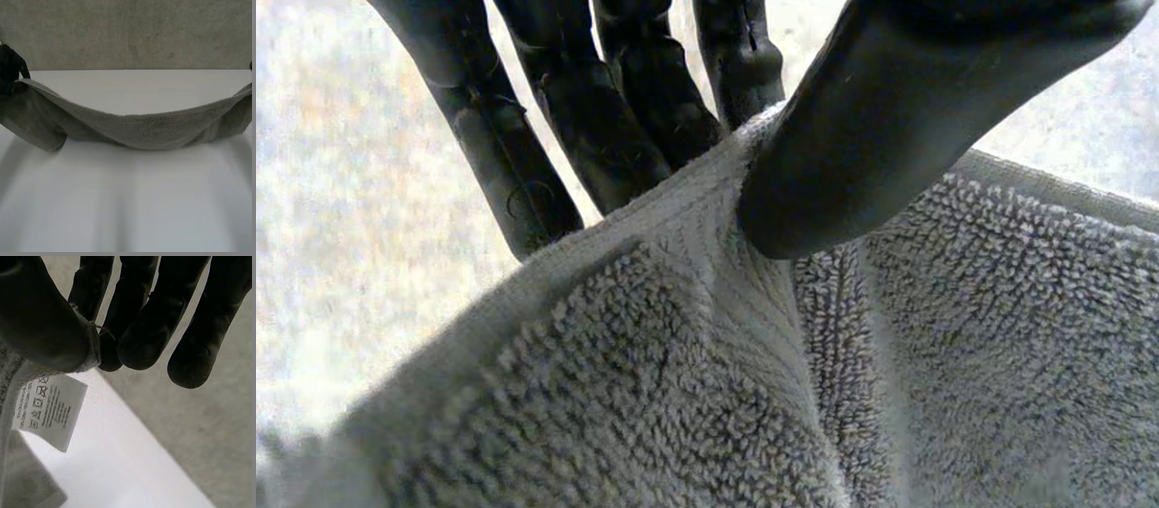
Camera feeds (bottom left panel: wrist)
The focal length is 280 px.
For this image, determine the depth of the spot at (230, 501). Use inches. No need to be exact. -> 26 in
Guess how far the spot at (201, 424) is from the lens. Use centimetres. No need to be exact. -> 67 cm
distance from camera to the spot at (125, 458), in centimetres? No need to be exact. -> 58 cm
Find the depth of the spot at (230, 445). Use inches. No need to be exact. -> 26 in
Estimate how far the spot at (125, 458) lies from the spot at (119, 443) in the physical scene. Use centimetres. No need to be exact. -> 4 cm
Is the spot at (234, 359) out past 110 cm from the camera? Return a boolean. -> false
